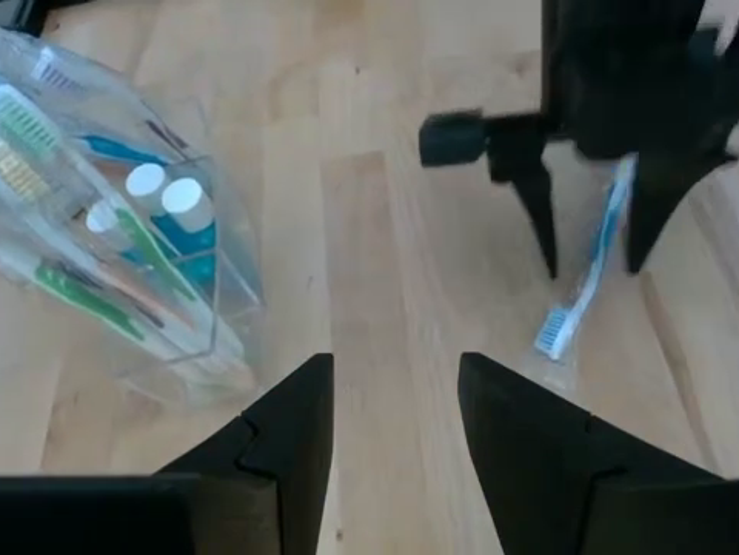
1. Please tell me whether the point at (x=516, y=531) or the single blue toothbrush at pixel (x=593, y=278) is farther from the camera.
single blue toothbrush at pixel (x=593, y=278)
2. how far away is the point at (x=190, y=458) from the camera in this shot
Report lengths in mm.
62
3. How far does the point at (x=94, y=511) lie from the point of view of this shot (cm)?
3.5
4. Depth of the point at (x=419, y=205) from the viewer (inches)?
13.7
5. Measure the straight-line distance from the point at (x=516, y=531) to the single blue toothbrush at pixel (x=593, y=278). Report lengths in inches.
9.9
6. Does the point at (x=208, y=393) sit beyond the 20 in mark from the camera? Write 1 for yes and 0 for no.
0
